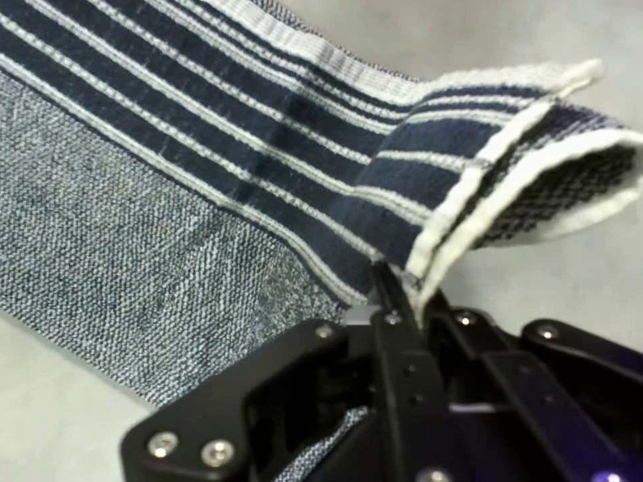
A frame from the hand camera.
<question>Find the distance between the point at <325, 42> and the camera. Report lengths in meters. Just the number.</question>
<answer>0.288</answer>
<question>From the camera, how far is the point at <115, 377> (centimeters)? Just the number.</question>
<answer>29.9</answer>
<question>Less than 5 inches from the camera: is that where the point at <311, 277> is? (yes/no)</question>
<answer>no</answer>
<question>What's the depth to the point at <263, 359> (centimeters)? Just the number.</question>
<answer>10.9</answer>
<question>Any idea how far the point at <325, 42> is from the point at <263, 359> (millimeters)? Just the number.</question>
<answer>229</answer>
